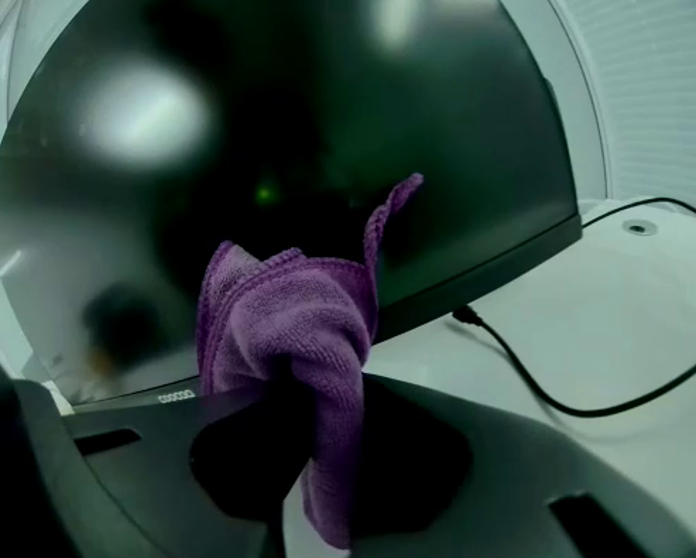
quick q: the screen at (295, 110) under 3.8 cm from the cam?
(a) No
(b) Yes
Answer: a
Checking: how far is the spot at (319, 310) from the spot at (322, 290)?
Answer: 1.0 cm
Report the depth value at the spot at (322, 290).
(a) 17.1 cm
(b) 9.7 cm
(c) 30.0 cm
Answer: b
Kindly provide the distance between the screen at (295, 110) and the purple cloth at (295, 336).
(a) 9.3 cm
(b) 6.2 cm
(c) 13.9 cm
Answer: a
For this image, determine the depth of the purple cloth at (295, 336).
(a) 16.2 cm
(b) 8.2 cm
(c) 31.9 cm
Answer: b
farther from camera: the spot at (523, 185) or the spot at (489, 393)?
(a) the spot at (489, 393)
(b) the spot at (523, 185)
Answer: a
